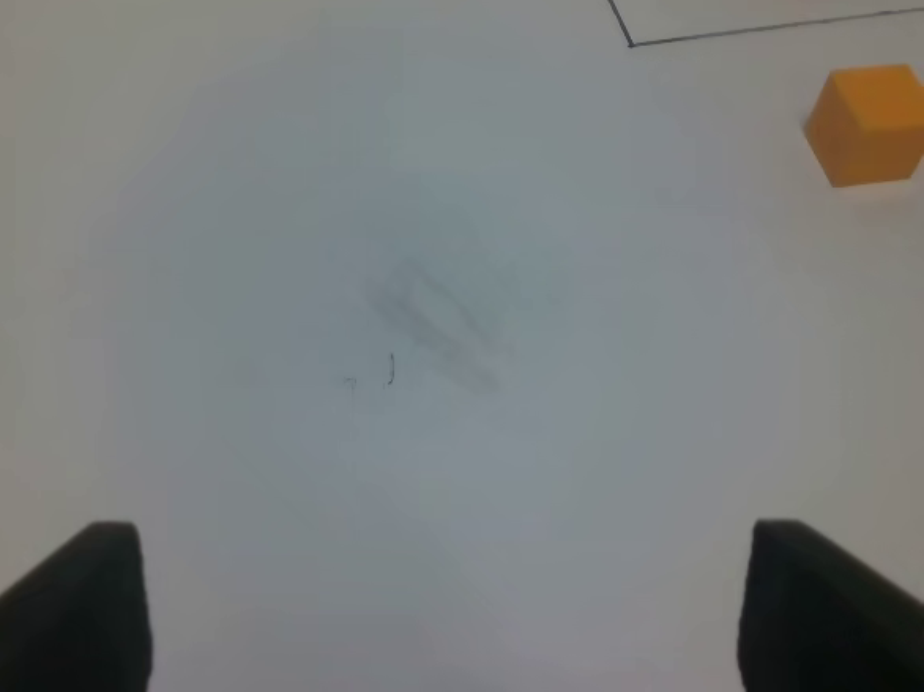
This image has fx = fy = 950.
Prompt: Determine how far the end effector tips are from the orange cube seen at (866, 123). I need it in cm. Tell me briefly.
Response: Estimated at 39.4 centimeters.

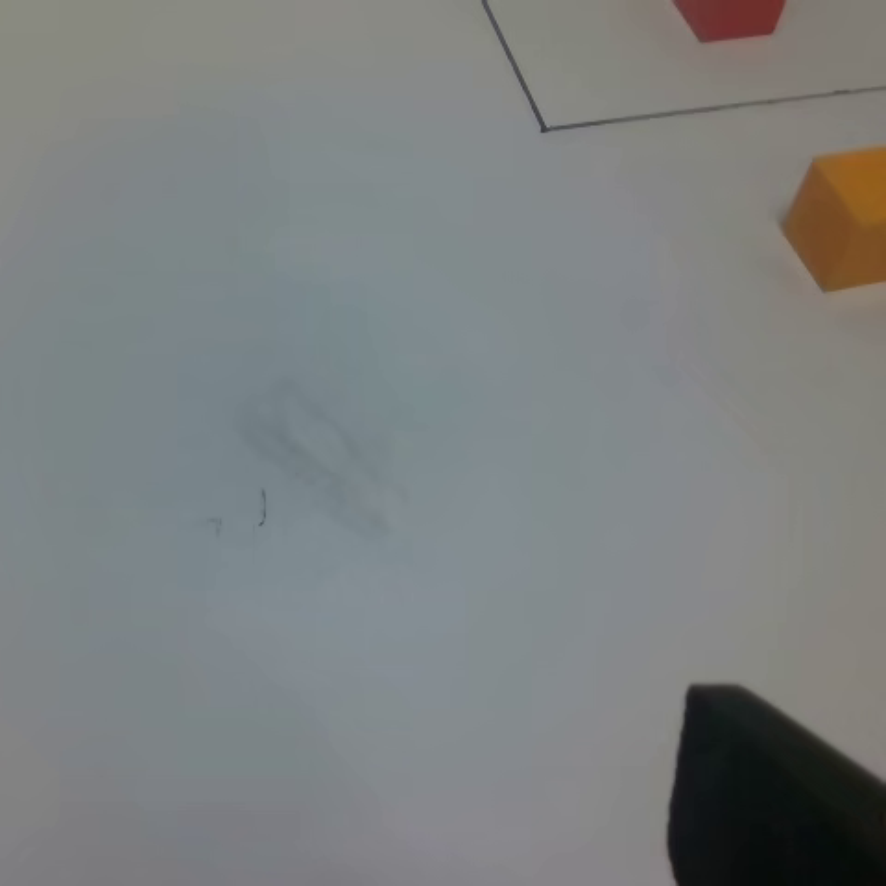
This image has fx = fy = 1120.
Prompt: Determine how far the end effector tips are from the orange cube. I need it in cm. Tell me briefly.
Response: Estimated at 40.4 centimeters.

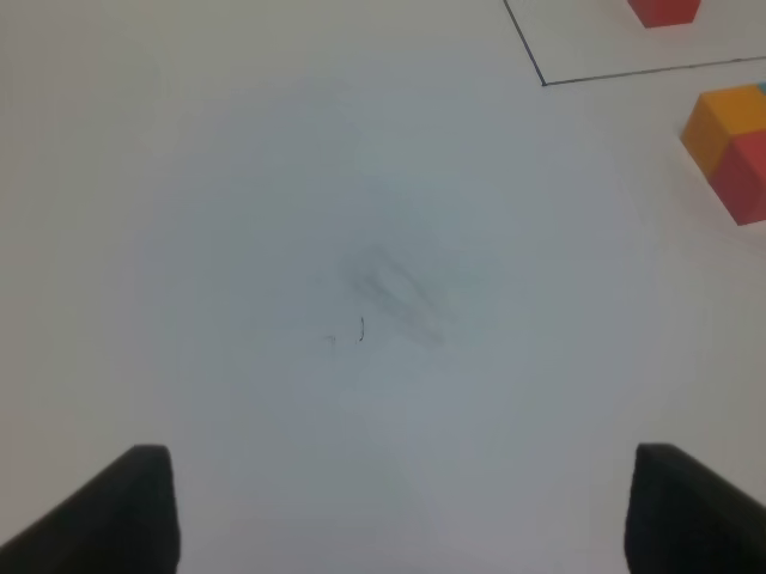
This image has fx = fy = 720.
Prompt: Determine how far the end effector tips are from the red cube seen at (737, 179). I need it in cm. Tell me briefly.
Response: Estimated at 39.7 centimeters.

